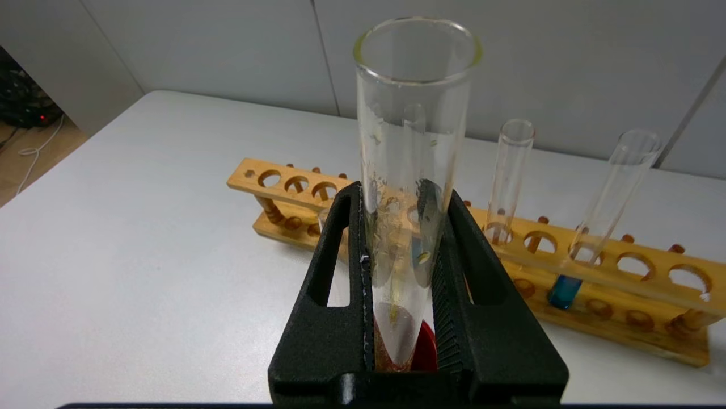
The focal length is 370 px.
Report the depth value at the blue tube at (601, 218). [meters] 0.22 m
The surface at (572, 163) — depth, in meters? 0.42 m
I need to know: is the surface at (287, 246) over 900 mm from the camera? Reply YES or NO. NO
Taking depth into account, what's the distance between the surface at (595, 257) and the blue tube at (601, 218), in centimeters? 4 cm
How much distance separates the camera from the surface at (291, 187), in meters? 0.37 m
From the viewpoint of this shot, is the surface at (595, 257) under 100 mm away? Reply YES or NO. NO
